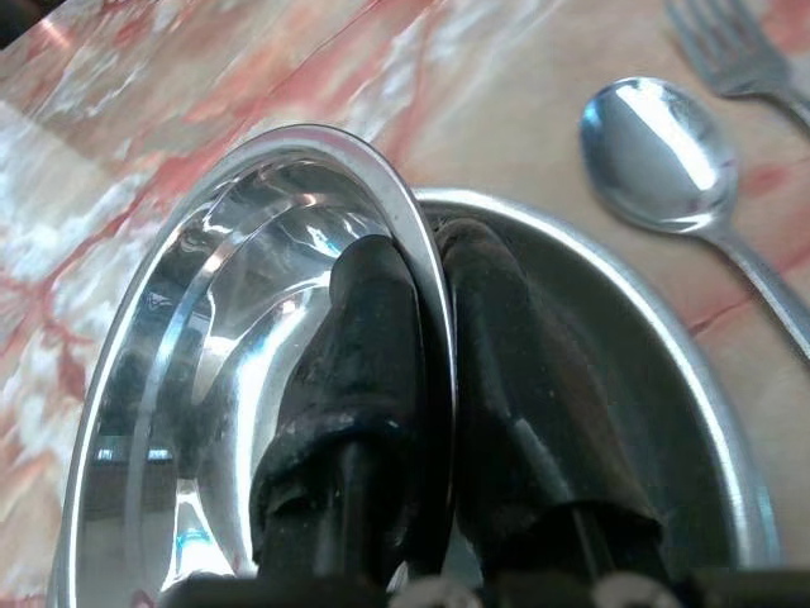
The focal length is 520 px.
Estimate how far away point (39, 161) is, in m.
0.44
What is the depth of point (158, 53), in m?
0.43
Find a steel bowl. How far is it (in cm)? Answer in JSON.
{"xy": [239, 342], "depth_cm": 16.5}
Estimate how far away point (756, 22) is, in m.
0.17
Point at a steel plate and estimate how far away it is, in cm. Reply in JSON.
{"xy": [658, 367], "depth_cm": 12.2}
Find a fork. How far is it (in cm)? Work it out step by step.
Location: (741, 46)
Edges: (709, 88), (770, 42)
Apparent size = sqrt((770 - 709)^2 + (88 - 42)^2) = 76 px
Actual size ≈ 2.4 cm
Distance = focal length * actual size / apparent size = 520 * 2.4 / 76 = 16.4 cm
